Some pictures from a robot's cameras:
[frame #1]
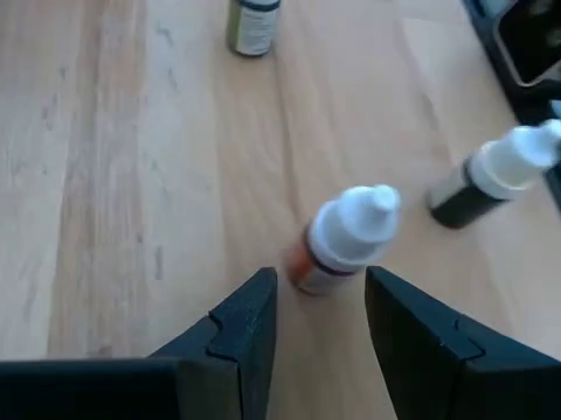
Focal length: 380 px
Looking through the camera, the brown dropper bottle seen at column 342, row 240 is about 8.7 centimetres away.
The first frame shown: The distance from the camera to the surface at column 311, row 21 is 17.4 centimetres.
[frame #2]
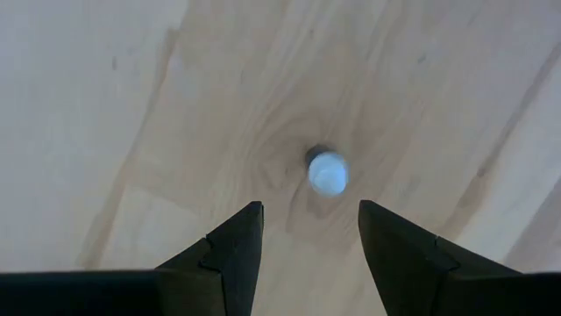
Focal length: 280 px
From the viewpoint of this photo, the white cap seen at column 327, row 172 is 13.0 centimetres away.
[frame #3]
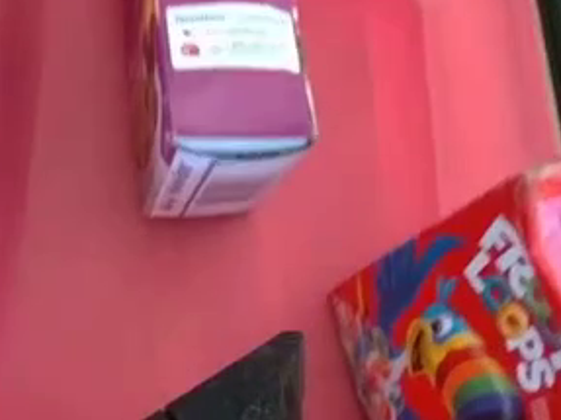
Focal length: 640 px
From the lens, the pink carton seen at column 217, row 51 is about 17.9 centimetres away.
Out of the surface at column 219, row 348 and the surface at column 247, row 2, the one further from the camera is the surface at column 219, row 348.
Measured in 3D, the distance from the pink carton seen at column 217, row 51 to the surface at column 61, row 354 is 11.1 centimetres.
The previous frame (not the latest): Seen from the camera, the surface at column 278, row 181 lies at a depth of 16.7 centimetres.
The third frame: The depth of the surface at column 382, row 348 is 21.4 centimetres.
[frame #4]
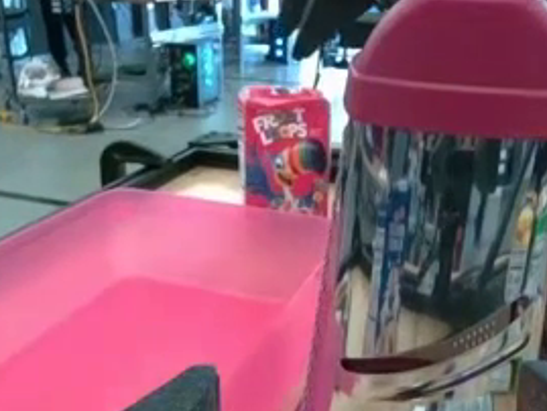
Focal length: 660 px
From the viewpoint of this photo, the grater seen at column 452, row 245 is 21.6 centimetres away.
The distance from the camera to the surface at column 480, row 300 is 21.9 centimetres.
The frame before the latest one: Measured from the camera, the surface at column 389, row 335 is 20.8 centimetres away.
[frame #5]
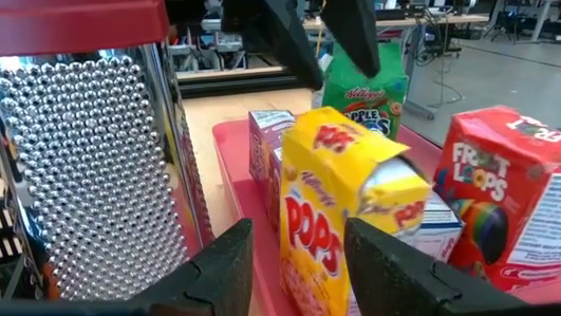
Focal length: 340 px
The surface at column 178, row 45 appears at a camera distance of 205.2 centimetres.
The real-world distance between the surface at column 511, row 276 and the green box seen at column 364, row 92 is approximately 18.2 centimetres.
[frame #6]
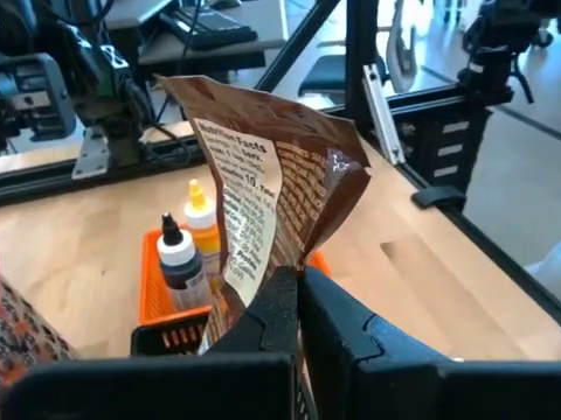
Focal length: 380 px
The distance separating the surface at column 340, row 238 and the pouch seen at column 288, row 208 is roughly 31.7 centimetres.
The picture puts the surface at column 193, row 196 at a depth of 30.8 centimetres.
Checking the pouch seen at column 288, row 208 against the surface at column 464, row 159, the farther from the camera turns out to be the surface at column 464, row 159.
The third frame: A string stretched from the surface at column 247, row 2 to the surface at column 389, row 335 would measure 11.3 centimetres.
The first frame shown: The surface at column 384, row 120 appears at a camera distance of 15.7 centimetres.
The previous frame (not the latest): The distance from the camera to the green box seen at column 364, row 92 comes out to 31.0 centimetres.
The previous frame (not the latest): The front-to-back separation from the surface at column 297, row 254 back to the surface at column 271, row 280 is 4.7 centimetres.
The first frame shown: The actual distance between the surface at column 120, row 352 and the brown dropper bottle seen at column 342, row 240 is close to 6.5 centimetres.
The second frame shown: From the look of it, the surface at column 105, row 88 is 15.4 centimetres from the camera.
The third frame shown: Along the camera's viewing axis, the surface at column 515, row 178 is 15.0 centimetres out.
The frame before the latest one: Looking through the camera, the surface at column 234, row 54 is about 216.8 centimetres away.
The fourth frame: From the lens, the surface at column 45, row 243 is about 43.0 centimetres away.
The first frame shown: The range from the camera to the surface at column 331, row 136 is 14.7 centimetres.
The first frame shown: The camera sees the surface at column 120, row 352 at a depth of 9.9 centimetres.
